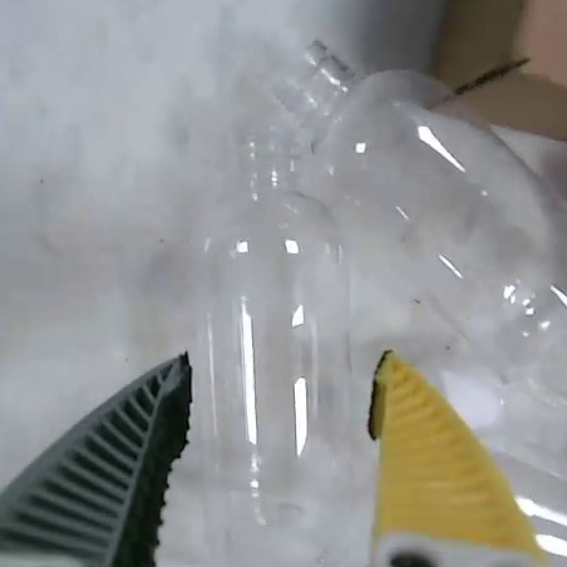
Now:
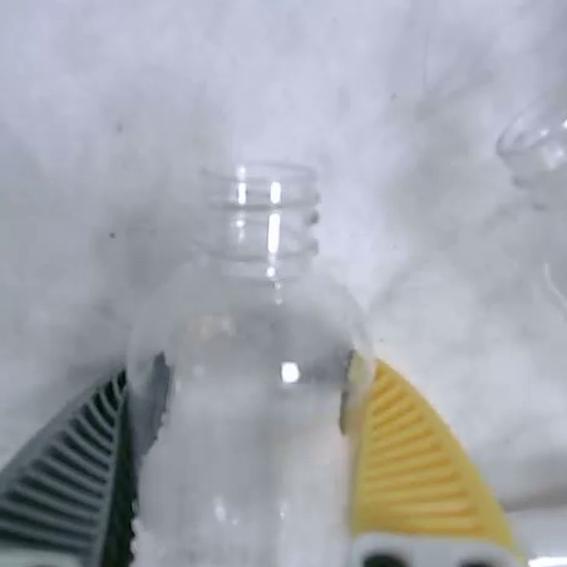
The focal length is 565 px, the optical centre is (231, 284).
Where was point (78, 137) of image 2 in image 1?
[5, 141]
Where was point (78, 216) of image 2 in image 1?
[7, 192]
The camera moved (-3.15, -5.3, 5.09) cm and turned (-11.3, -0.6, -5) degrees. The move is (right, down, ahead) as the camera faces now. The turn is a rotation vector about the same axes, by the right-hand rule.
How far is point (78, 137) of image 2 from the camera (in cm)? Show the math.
Match in image 1: (5, 141)
Lens distortion: small
Without the rotation = (5, 141) rotated by (11.3, 0.6, 5) degrees = (14, -6)
Disparity in y = -6 - 137 = -143 px
Pixels from centre = -6 - 284 = -290 px
Depth = (focal length * move down - pixels from centre * move ahead) / disparity = (565 * (-5.3) - (-290) * 5.09) / (-143) = (-2994.5 - (-1476.1)) / (-143) = -1518.4 / (-143) = 10.6 cm
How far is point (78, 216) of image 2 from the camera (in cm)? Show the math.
Match in image 1: (7, 192)
Lens distortion: small
Without the rotation = (7, 192) rotated by (11.3, 0.6, 5) degrees = (16, 52)
Disparity in y = 52 - 216 = -164 px
Pixels from centre = 52 - 284 = -232 px
Depth = (focal length * move down - pixels from centre * move ahead) / disparity = (565 * (-5.3) - (-232) * 5.09) / (-164) = (-2994.5 - (-1180.88)) / (-164) = -1813.62 / (-164) = 11.1 cm
